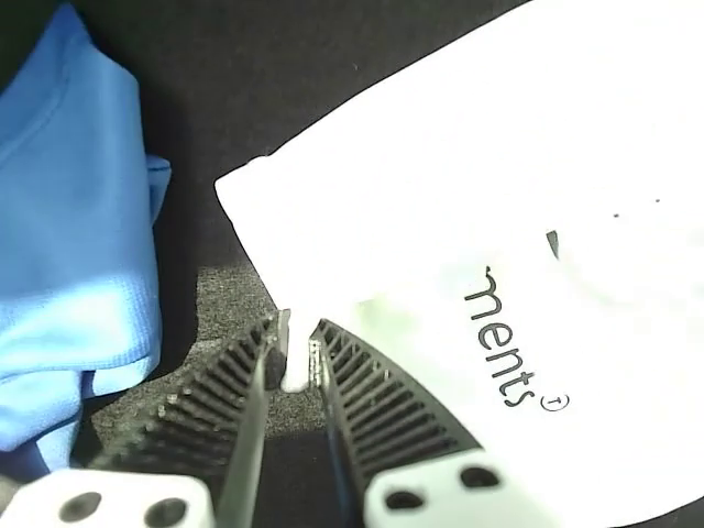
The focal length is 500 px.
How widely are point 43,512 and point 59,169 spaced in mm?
115

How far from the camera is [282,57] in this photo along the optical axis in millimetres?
150

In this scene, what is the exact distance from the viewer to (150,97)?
157mm

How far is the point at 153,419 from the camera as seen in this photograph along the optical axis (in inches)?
3.61

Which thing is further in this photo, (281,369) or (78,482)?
(281,369)

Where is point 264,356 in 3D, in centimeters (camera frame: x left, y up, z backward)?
(1.7, -2.3, -11.5)

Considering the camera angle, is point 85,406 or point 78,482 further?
point 85,406

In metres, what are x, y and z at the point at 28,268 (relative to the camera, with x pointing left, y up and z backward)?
(0.103, -0.004, -0.165)

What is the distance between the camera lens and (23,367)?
0.578 ft

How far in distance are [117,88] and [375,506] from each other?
13.4 cm

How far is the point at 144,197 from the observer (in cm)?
16.1

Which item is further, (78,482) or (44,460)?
(44,460)

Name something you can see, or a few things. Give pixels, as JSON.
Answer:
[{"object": "white shirt", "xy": [483, 198]}]

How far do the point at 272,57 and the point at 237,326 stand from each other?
0.300 ft

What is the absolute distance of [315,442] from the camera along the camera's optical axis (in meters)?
0.199

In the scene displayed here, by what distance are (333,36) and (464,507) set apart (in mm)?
127

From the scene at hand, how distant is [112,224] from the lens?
15.9 centimetres

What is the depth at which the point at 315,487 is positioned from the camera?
207 millimetres
